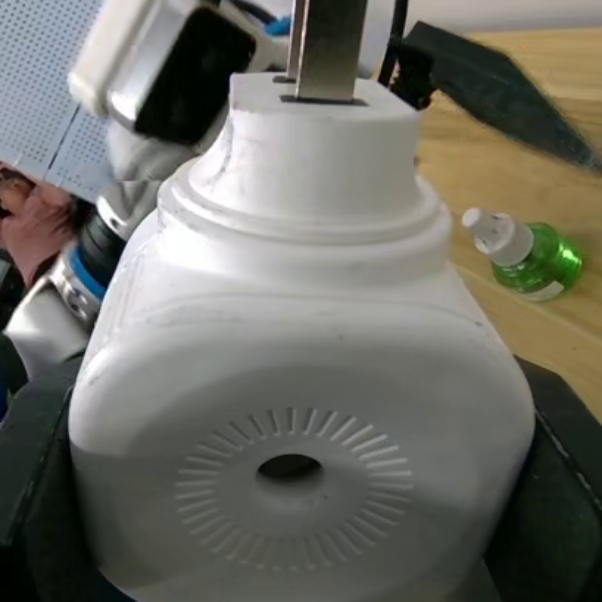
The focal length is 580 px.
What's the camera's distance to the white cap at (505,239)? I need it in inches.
13.1
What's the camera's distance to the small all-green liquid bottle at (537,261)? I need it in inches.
13.3
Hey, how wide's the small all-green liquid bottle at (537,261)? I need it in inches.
1.7
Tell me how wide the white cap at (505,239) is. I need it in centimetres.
2.5
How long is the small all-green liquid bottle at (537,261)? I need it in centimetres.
7.6
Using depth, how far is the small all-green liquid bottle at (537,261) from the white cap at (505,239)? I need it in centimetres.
2.6
